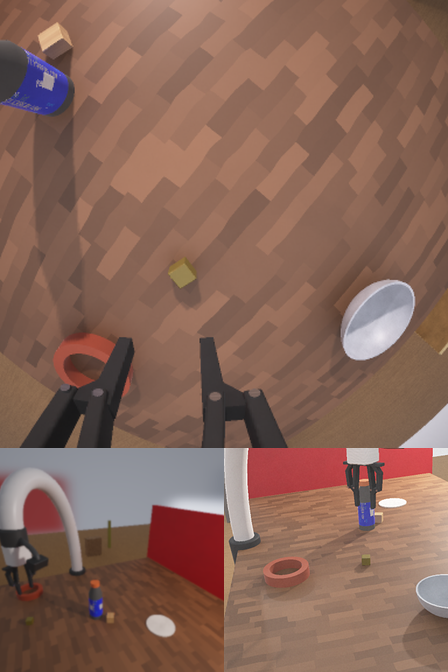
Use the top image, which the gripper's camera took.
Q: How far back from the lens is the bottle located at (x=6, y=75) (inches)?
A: 4.2 inches
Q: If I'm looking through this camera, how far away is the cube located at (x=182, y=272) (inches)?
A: 9.4 inches
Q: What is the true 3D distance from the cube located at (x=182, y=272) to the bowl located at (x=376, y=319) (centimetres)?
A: 27.5 centimetres
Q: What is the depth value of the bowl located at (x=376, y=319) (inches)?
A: 12.0 inches
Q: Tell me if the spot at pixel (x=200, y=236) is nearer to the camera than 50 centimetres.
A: Yes
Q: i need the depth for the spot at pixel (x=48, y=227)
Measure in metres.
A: 0.234 metres
